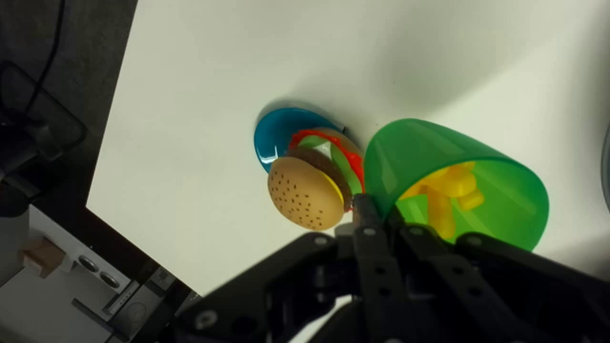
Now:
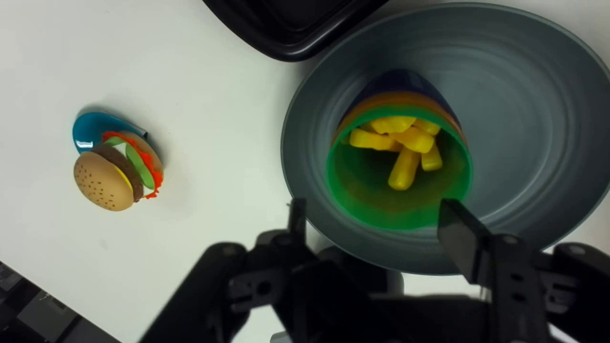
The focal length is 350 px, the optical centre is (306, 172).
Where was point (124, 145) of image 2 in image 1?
[327, 145]
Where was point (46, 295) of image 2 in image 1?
[195, 295]
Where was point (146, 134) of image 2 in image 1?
[344, 130]
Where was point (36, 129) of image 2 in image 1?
[214, 137]
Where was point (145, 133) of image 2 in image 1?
[343, 128]
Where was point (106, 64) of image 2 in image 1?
[302, 42]
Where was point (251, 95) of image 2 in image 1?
[528, 48]
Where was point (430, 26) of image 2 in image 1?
out of view
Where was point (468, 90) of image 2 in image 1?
out of view
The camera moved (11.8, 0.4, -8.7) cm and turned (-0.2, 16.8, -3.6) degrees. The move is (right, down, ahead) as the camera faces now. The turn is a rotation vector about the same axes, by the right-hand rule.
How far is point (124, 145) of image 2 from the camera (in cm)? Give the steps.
Same point in image 1: (327, 145)
Lens distortion: small
Corrected for the turn = (327, 145) rotated by (0.2, -16.8, 3.6) degrees = (225, 141)
Shift in x = 225 - 124 = 101 px
Pixels from centre = 225 - 306 = -81 px
Depth = (focal length · move right - pixels from centre · move ahead) / shift = (350 · 11.8 - (-81) · (-8.7)) / 101 = (4130 - 704.7) / 101 = 3425.3 / 101 = 33.9 cm
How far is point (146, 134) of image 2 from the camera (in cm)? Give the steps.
Same point in image 1: (344, 130)
Lens distortion: small
Corrected for the turn = (344, 130) rotated by (0.2, -16.8, 3.6) degrees = (243, 128)
Shift in x = 243 - 146 = 97 px
Pixels from centre = 243 - 306 = -63 px
Depth = (focal length · move right - pixels from centre · move ahead) / shift = (350 · 11.8 - (-63) · (-8.7)) / 97 = (4130 - 548.1) / 97 = 3581.9 / 97 = 36.9 cm
